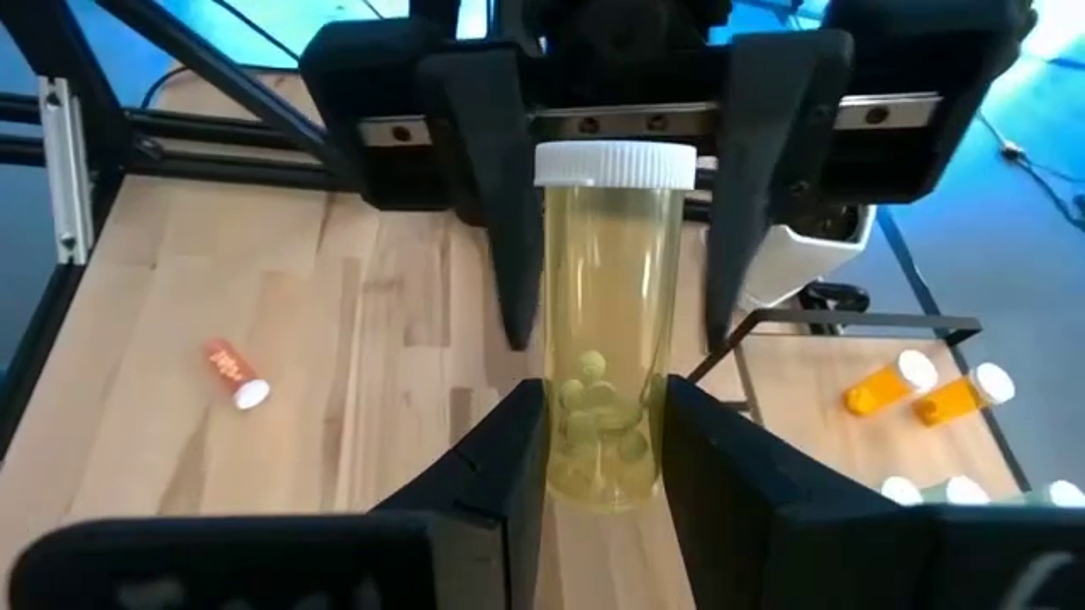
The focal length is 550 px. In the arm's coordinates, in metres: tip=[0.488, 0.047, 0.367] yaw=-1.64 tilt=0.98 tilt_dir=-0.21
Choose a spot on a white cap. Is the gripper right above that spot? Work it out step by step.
White cap: at (607, 163)
Spot straight below the gripper: (606, 398)
Gap right in the picture ≈ -0.010 m
Gap up in the picture ≈ 0.023 m
Picture right, in the arm's axes = (cos(yaw), sin(yaw)) = (cos(-1.64), sin(-1.64)) = (-0.069, -0.998)
Picture up, in the arm's axes = (-sin(yaw), cos(yaw)) = (0.998, -0.069)
Move = gap right × picture right + gap up × picture up = -0.010 × (-0.069, -0.998) + 0.023 × (0.998, -0.069) = (0.024, 0.008) m
Goal = tip + move = (0.488, 0.047) + (0.024, 0.008) = (0.512, 0.055) m
Distance to move = √(0.024² + 0.008²) = 0.025 m
Lined up (within 0.02 m)? 0.025 ≥ 0.02, so no
